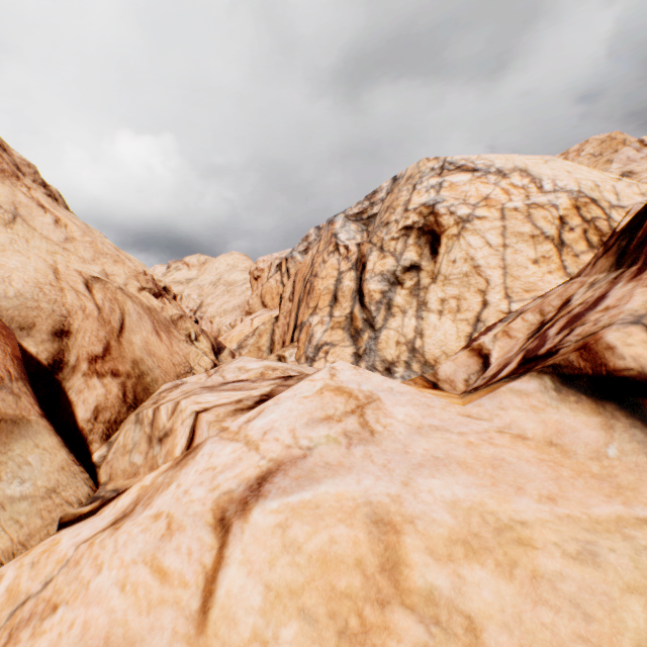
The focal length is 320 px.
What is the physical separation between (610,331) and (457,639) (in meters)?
2.88

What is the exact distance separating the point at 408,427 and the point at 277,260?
3633 cm

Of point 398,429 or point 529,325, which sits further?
point 529,325

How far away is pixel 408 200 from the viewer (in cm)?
1596

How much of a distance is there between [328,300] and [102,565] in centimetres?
1470

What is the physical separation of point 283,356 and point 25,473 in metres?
13.1

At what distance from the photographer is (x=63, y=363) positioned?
721 centimetres

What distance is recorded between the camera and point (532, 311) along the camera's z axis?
238 inches

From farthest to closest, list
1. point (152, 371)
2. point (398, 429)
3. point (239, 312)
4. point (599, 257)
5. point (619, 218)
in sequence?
point (239, 312)
point (619, 218)
point (152, 371)
point (599, 257)
point (398, 429)

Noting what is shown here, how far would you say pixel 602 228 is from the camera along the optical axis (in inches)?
483

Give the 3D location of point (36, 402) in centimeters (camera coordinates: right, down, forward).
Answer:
(-525, 145, 593)

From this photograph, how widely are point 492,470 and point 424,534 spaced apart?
92cm

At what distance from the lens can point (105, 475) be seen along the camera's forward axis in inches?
245

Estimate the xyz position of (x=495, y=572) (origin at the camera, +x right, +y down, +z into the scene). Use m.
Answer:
(1.20, 1.73, 2.25)

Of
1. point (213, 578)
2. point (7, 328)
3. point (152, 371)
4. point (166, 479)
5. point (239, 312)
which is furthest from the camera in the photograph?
point (239, 312)

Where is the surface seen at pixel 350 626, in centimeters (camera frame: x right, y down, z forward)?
(19, 210, 225)

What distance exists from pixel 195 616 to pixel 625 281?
5.58 m

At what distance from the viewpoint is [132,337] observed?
9328 mm

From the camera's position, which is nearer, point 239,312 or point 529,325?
point 529,325

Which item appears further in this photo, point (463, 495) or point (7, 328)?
point (7, 328)

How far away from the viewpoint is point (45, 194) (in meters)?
12.7

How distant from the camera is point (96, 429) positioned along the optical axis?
7.54m

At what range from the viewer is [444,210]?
1452cm
